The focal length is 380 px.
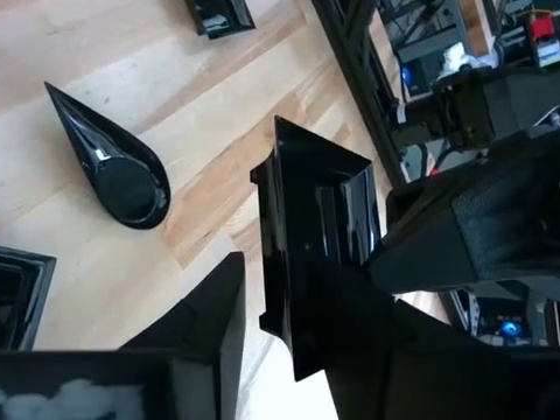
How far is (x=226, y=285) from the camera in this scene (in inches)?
3.21

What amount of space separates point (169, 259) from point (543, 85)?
1.279 ft

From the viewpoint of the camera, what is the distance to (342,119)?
17.62 inches

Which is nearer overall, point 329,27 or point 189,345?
point 189,345

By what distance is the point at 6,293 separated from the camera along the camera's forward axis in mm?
162

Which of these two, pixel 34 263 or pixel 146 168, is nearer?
pixel 34 263

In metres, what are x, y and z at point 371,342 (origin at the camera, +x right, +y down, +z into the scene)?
(0.015, 0.023, 0.066)

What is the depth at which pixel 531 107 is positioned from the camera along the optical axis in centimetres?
39.8

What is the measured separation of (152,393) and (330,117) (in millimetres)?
415

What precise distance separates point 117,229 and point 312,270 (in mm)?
158

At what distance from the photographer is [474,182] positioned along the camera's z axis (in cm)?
13.7

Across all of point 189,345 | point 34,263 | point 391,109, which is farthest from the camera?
point 391,109

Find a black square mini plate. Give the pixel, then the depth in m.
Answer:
[316, 238], 0.114 m

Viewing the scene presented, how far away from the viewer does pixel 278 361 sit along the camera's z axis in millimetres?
311

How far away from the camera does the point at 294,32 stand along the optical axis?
0.394m

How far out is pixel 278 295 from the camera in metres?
0.113

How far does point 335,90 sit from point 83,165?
0.323m

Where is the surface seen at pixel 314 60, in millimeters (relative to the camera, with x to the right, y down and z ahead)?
(37, -163, 416)
